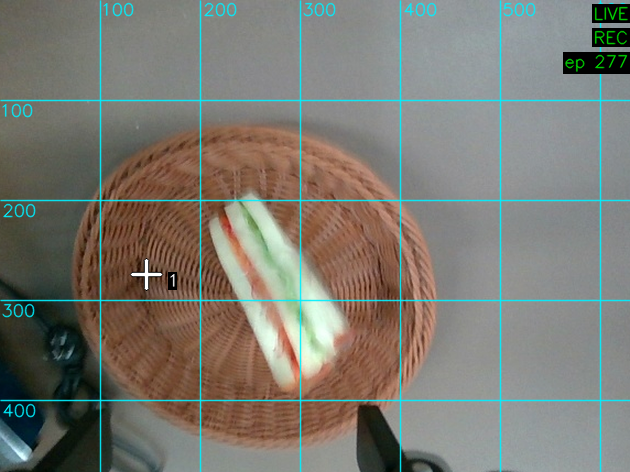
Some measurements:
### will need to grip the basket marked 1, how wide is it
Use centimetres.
28.9 centimetres

